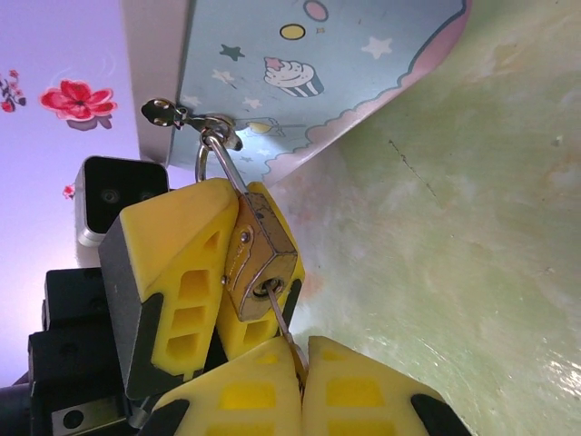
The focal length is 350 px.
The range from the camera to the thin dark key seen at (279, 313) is 4 inches.
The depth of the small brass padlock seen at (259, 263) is 4 inches.
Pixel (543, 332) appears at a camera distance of 4 inches.
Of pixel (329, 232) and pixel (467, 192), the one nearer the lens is pixel (467, 192).
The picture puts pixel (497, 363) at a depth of 5 inches.
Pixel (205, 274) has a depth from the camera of 4 inches.
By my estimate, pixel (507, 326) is 4 inches from the camera.
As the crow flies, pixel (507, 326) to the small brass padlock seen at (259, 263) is 3 inches.
